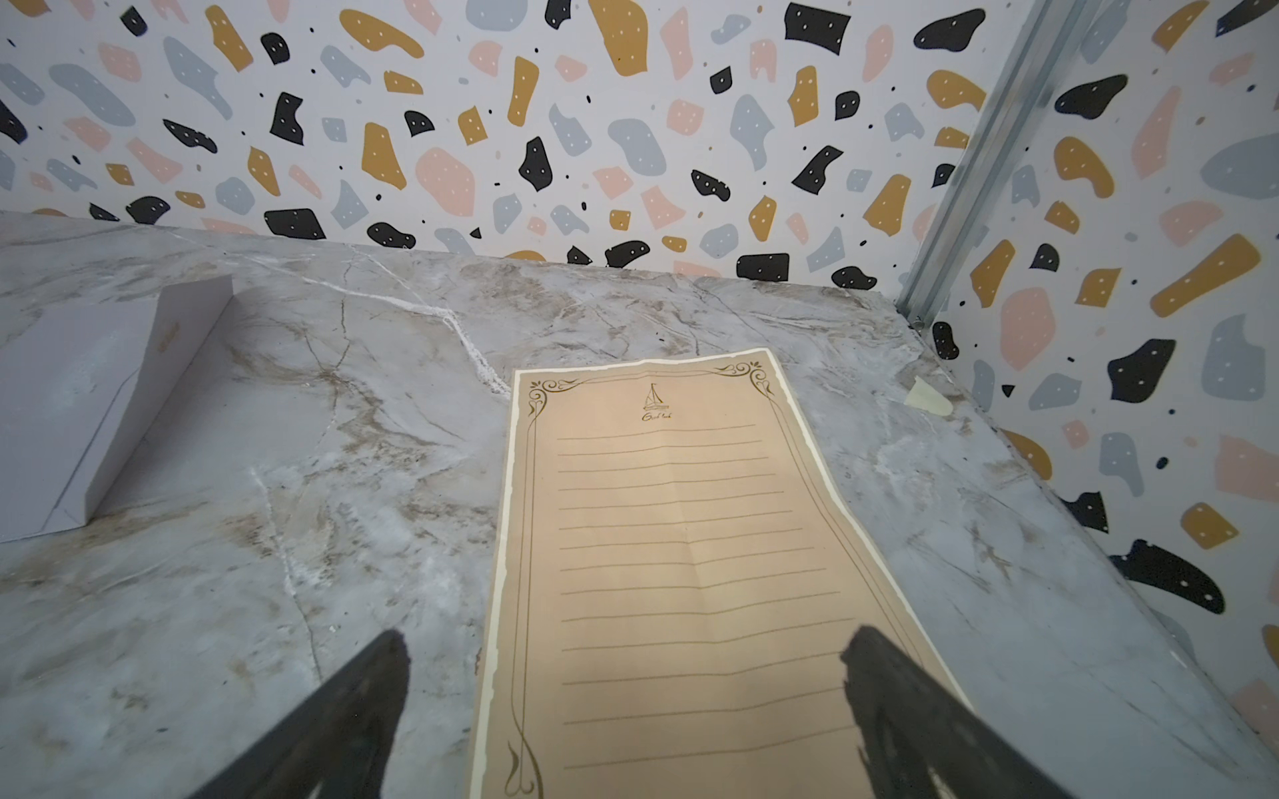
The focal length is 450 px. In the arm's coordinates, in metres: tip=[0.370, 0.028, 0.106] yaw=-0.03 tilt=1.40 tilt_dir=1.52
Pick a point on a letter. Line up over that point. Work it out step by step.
Letter: pixel (678, 540)
Where the gripper would land: (605, 792)
Gap right in the image ≈ 0.034 m
Gap up in the image ≈ 0.095 m
Image right, in the arm's axes = (cos(yaw), sin(yaw)) = (cos(-0.03), sin(-0.03)) = (1.000, -0.030)
Image up, in the arm's axes = (-sin(yaw), cos(yaw)) = (0.030, 1.000)
Move = gap right × image right + gap up × image up = 0.034 × (1.000, -0.030) + 0.095 × (0.030, 1.000) = (0.037, 0.094) m
New position = tip + move = (0.370, 0.028) + (0.037, 0.094) = (0.407, 0.122) m
Distance to move = √(0.037² + 0.094²) = 0.101 m
Lined up before moving (within 0.02 m)? 0.101 ≥ 0.02, so no
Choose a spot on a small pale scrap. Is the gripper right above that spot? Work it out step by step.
Small pale scrap: pixel (928, 398)
Where the gripper would land: (605, 792)
Gap right in the image ≈ 0.235 m
Gap up in the image ≈ 0.218 m
Image right, in the arm's axes = (cos(yaw), sin(yaw)) = (cos(-0.03), sin(-0.03)) = (1.000, -0.030)
Image up, in the arm's axes = (-sin(yaw), cos(yaw)) = (0.030, 1.000)
Move = gap right × image right + gap up × image up = 0.235 × (1.000, -0.030) + 0.218 × (0.030, 1.000) = (0.242, 0.211) m
New position = tip + move = (0.370, 0.028) + (0.242, 0.211) = (0.612, 0.239) m
Distance to move = √(0.242² + 0.211²) = 0.321 m
Lined up (within 0.02 m)? 0.321 ≥ 0.02, so no
